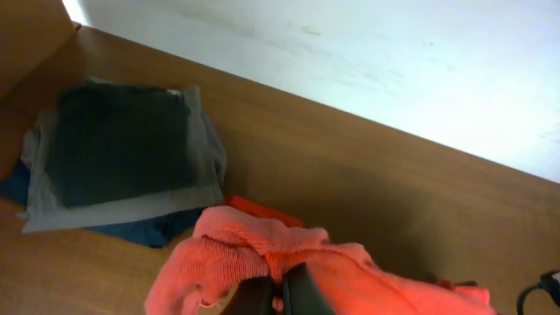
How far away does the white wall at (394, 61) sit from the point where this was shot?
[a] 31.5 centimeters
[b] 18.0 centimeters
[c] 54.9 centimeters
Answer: [c] 54.9 centimeters
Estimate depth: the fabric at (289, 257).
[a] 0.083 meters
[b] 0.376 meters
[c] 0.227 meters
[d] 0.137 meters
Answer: [a] 0.083 meters
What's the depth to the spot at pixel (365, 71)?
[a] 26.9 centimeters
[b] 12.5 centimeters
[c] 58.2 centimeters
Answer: [c] 58.2 centimeters
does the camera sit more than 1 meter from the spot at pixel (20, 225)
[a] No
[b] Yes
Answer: [a] No
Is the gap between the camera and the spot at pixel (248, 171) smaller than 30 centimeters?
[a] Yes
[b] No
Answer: [b] No
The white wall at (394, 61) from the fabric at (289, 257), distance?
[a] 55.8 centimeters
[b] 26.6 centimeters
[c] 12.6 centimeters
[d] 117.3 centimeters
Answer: [a] 55.8 centimeters
